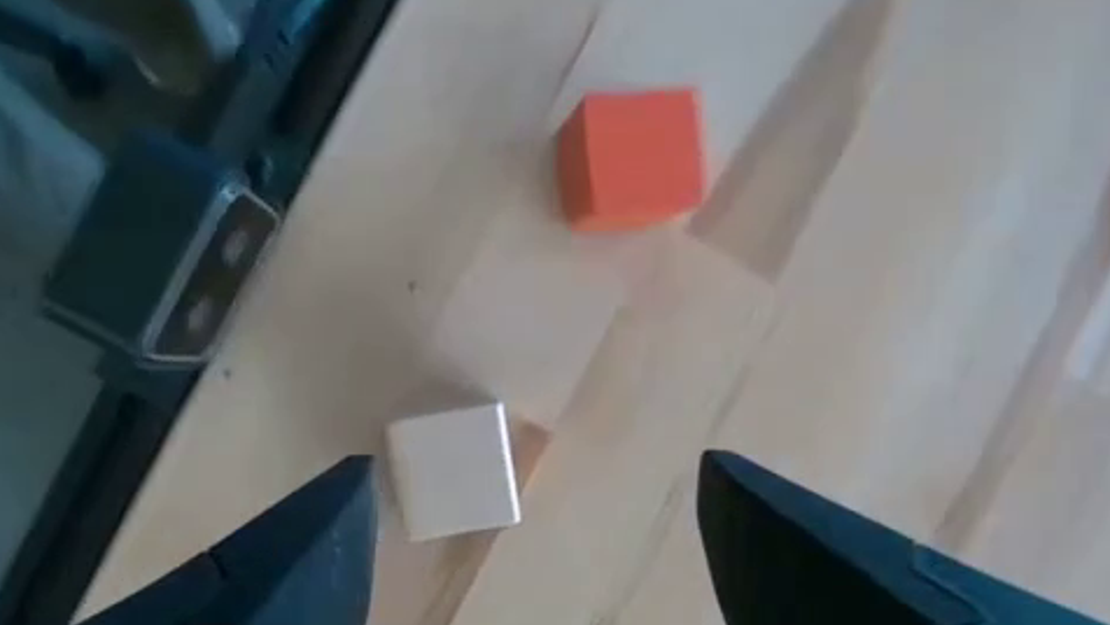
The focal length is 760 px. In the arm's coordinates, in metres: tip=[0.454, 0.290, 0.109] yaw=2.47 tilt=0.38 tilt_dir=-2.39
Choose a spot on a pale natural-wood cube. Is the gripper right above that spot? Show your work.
Pale natural-wood cube: pixel (446, 446)
Spot straight below the gripper: (496, 434)
Gap right in the picture ≈ -0.012 m
Gap up in the picture ≈ -0.003 m
Picture right, in the arm's axes = (cos(yaw), sin(yaw)) = (cos(2.47), sin(2.47)) = (-0.783, 0.622)
Picture up, in the arm's axes = (-sin(yaw), cos(yaw)) = (-0.622, -0.783)
Move = gap right × picture right + gap up × picture up = -0.012 × (-0.783, 0.622) + (-0.003) × (-0.622, -0.783) = (0.011, -0.005) m
New position = tip + move = (0.454, 0.290) + (0.011, -0.005) = (0.465, 0.285) m
Distance to move = √(0.011² + (-0.005)²) = 0.012 m
Lined up (within 0.02 m)? 0.012 < 0.02, so yes
